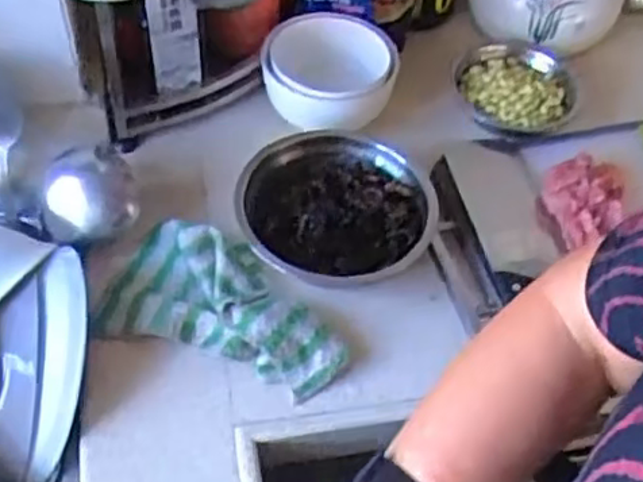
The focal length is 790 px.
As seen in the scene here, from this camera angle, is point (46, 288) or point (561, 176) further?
point (561, 176)

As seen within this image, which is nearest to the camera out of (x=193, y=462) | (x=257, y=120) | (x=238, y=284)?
(x=193, y=462)

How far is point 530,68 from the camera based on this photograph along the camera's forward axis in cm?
85.8

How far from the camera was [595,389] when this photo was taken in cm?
43.4

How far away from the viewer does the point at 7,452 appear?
0.60 metres

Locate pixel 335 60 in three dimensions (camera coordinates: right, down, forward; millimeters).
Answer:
(15, -190, 825)

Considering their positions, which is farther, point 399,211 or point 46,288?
point 399,211

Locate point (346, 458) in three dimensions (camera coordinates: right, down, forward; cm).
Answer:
(2.1, 17.9, 66.3)

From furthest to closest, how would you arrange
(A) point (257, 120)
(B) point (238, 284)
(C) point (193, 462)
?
(A) point (257, 120) > (B) point (238, 284) > (C) point (193, 462)

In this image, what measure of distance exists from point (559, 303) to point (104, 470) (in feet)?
1.17

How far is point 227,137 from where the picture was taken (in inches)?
32.04

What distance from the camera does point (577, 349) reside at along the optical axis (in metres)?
0.43

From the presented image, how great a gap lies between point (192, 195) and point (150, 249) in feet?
0.23

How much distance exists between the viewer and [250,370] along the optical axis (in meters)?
0.64

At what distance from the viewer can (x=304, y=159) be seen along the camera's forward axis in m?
0.74

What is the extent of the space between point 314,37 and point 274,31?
4.4cm

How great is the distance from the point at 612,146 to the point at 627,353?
429mm

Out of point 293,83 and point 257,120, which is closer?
point 293,83

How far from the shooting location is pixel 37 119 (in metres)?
0.74

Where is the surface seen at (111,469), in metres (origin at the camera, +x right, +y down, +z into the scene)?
(-0.154, 0.167, 0.595)

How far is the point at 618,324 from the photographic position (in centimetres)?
39.7

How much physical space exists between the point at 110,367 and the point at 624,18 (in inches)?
29.30

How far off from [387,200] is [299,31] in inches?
8.77
